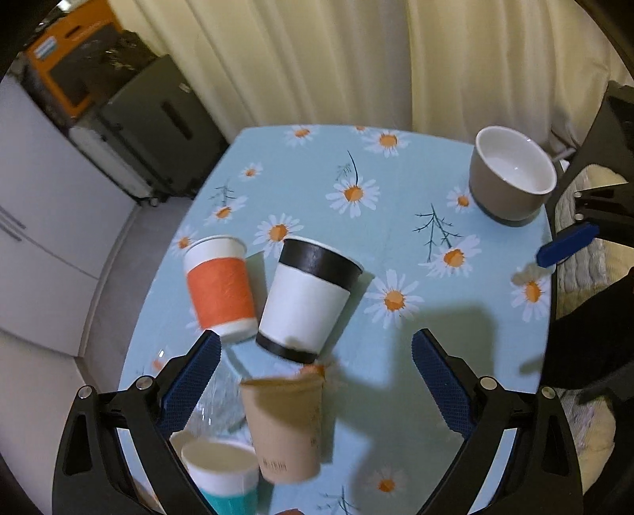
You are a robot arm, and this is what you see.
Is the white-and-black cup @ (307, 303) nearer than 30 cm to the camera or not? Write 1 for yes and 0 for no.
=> 1
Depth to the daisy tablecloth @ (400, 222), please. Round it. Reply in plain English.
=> About 25 cm from the camera.
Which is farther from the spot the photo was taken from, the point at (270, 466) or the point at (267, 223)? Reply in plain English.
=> It's the point at (267, 223).
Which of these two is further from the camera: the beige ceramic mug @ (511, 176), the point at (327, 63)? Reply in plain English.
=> The point at (327, 63) is further.
